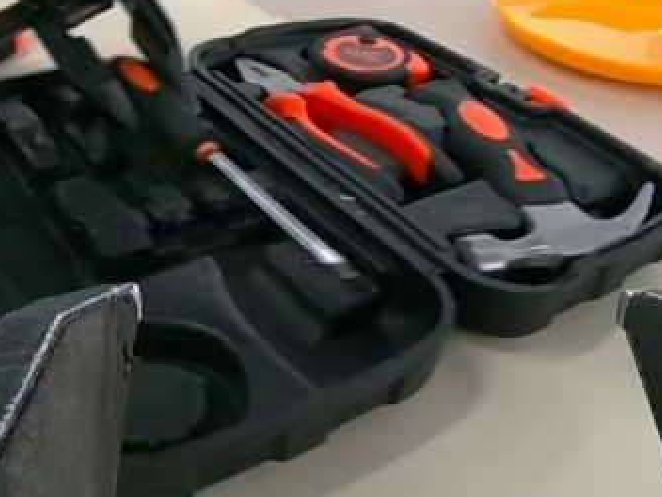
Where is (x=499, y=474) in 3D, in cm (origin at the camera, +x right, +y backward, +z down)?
(5.3, -24.4, 7.1)

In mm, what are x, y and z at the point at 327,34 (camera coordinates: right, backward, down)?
(-2, -466, -125)

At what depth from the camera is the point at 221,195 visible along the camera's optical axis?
0.319 metres

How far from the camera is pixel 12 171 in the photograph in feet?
1.130

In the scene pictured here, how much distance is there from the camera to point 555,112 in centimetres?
40.0

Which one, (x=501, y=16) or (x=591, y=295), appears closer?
(x=591, y=295)

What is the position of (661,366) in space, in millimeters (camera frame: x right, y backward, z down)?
(40, -94, 14)

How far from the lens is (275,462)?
0.234m

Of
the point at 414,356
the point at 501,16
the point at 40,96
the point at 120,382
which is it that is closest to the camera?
the point at 120,382

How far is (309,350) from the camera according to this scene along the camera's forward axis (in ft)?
0.879

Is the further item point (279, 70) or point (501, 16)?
point (501, 16)

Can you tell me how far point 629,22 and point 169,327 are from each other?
492 mm

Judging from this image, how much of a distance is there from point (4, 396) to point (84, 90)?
0.300 m

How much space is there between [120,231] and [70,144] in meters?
0.082

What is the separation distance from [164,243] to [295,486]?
0.114m

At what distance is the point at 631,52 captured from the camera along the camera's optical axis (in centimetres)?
55.5

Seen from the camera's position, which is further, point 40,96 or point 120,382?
point 40,96

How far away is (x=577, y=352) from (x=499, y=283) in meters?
0.044

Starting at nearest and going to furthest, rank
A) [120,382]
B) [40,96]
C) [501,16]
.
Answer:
[120,382] → [40,96] → [501,16]

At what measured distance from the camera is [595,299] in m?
0.311

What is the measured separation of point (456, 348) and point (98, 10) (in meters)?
0.213

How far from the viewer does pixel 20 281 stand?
28.3cm

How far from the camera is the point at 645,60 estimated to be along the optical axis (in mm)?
545
